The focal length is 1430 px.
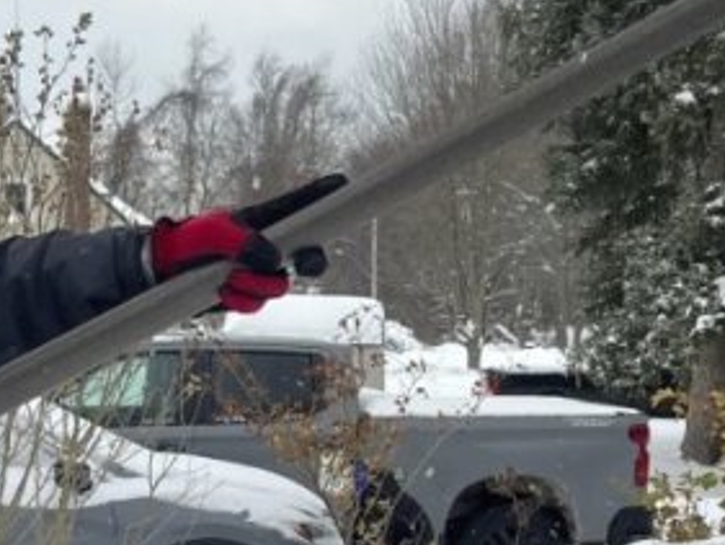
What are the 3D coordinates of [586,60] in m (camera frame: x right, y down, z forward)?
(0.26, -0.24, 1.62)

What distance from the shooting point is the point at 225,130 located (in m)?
32.7

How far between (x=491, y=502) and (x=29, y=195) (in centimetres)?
455

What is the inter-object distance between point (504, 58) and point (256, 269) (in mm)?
14448

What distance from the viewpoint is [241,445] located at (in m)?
8.16

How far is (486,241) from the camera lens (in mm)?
28715

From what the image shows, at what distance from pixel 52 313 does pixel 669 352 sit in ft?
41.8

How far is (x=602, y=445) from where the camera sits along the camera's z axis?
880 cm

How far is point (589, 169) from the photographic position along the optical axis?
14574mm

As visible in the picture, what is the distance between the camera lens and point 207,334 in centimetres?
680

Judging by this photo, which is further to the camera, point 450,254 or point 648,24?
point 450,254

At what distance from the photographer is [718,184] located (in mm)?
13737

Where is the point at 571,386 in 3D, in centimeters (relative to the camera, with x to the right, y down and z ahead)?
(239, 129, 1641)

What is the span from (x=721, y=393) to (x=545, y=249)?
28008 mm

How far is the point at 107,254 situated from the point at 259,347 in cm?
669

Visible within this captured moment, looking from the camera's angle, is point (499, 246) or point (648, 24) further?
point (499, 246)

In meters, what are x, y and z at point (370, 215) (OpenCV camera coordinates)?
(0.01, -0.07, 1.66)

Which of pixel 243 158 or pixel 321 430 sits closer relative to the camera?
pixel 321 430

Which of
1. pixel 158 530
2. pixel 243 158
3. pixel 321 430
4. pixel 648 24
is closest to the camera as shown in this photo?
pixel 648 24

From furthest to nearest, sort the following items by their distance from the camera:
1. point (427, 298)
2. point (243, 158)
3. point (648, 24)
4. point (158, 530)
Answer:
point (427, 298)
point (243, 158)
point (158, 530)
point (648, 24)

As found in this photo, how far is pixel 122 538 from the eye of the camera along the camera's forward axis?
569 cm

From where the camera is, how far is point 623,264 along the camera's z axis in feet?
49.3

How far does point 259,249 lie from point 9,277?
1.13 feet
